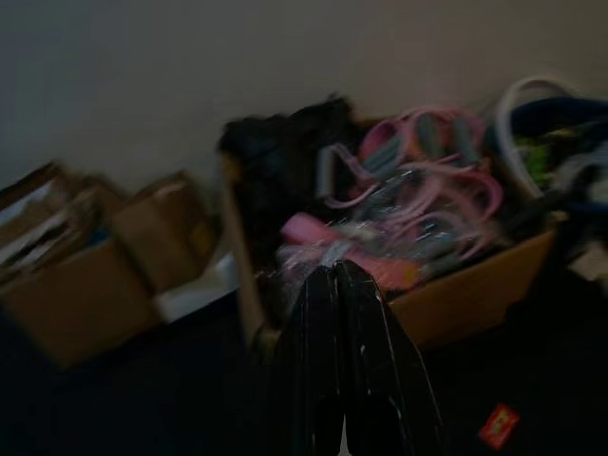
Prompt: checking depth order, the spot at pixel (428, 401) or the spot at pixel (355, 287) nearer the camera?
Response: The spot at pixel (428, 401)

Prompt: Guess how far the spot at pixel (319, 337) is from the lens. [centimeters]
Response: 7.3cm

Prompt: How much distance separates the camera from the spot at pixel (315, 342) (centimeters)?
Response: 7.2cm

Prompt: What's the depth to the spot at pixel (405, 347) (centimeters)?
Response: 7.2cm

